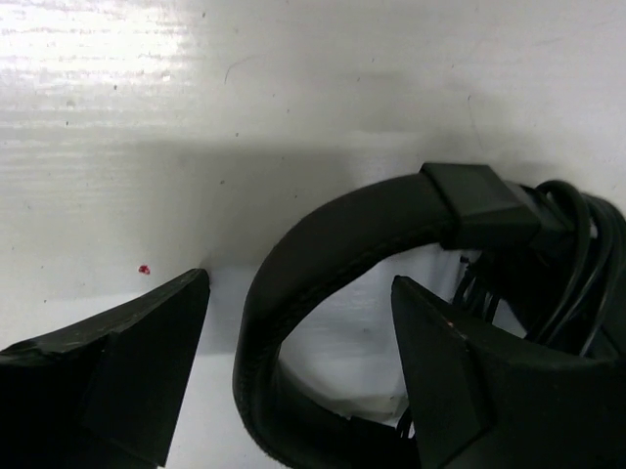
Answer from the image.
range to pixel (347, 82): 5.2 inches
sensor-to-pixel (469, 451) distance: 3.0 inches
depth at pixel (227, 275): 6.1 inches
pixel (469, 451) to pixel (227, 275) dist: 4.2 inches
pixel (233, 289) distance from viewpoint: 6.2 inches
